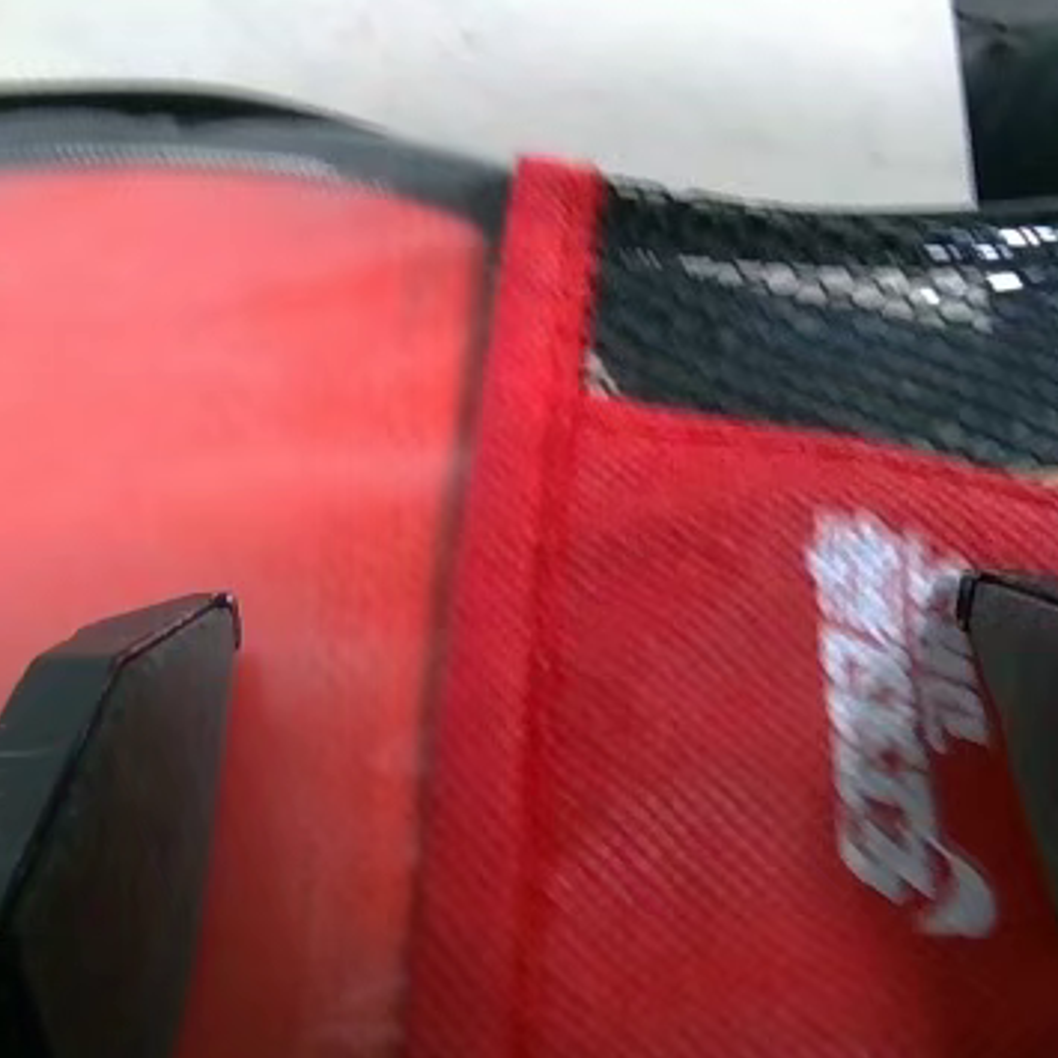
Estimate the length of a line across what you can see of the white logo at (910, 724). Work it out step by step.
Real span ≈ 1.4 cm
Opposite edges: (829, 733), (981, 717)
Span in pixels = sqrt((981 - 829)^2 + (733 - 717)^2) = 153 px
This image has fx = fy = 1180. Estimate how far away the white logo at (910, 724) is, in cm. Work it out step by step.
Distance from the camera = focal length * real span / span in pixels = 1180 * 1.4 / 153 = 10.8 cm
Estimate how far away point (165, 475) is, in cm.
11.8
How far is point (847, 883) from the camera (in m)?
0.094
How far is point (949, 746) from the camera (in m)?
0.101
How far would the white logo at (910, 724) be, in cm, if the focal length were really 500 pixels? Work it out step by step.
Distance from the camera = focal length * real span / span in pixels = 500 * 1.4 / 153 = 4.6 cm
